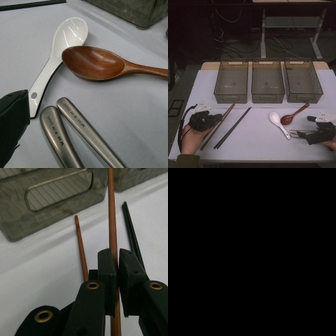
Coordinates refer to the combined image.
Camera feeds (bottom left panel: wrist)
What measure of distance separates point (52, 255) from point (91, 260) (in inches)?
1.81

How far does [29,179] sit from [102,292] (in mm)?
126

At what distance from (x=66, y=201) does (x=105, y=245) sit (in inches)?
2.89

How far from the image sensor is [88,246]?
194 millimetres

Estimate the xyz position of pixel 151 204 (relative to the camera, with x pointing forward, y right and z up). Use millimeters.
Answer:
(240, 112, 80)

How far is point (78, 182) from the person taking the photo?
0.588 feet

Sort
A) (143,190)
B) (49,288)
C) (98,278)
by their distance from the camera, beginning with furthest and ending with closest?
1. (143,190)
2. (49,288)
3. (98,278)

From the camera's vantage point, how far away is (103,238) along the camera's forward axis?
0.661ft

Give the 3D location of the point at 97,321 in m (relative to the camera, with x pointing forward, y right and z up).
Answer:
(0.052, 0.005, -0.024)

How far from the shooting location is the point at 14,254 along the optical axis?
0.18 m

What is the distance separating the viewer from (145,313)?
6.9 centimetres

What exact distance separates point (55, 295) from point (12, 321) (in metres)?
0.04

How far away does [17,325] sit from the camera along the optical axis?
0.483ft

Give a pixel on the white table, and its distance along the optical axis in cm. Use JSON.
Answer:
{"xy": [5, 283], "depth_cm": 16.7}

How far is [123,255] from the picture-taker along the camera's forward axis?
0.09 metres

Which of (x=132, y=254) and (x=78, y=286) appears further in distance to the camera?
(x=78, y=286)

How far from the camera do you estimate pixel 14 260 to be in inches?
7.15

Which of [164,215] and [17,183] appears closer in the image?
[17,183]
